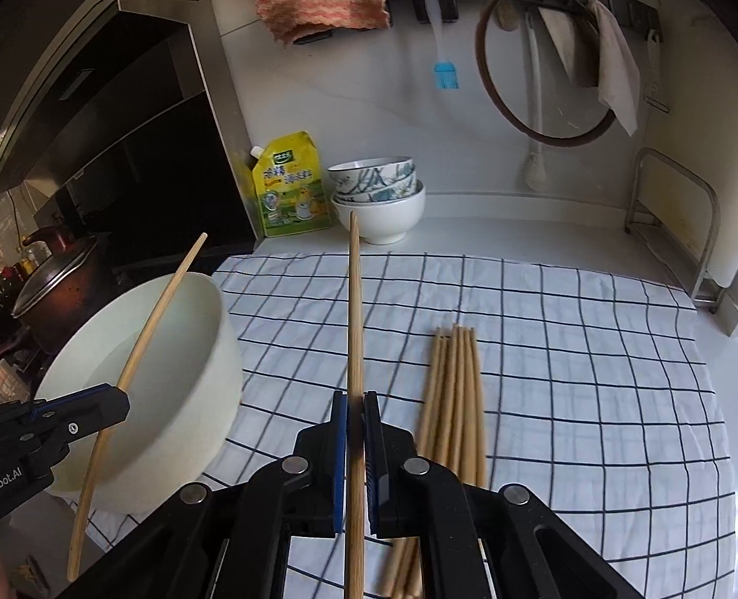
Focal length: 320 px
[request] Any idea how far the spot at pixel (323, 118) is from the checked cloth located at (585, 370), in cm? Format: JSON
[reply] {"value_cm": 49.6}
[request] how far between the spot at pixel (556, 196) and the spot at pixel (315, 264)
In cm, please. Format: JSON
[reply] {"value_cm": 40.5}
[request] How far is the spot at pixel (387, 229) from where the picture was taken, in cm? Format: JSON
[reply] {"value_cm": 43.1}
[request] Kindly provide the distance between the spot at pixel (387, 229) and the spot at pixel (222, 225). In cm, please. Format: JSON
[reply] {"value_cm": 30.3}
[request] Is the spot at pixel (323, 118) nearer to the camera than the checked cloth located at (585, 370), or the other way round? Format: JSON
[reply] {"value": "checked cloth located at (585, 370)"}
